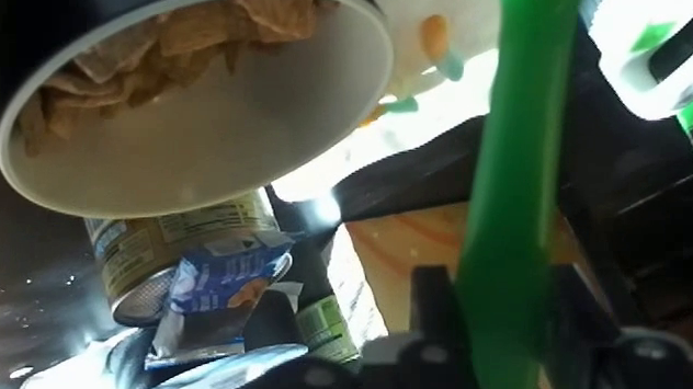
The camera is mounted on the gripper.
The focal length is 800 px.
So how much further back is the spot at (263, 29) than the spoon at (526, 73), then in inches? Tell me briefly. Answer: Close to 3.9 in.
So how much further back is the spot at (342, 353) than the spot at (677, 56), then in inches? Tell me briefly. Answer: Close to 11.9 in.
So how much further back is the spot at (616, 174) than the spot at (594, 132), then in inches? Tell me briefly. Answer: Close to 4.6 in.
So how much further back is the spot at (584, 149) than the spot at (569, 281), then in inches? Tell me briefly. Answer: Close to 17.4 in.
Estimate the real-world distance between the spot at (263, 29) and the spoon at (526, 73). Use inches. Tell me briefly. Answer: About 4.7 in apart.
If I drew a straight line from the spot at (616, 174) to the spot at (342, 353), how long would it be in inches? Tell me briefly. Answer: Close to 11.1 in.
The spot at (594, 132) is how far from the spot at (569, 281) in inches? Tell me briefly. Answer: Approximately 17.3 in.
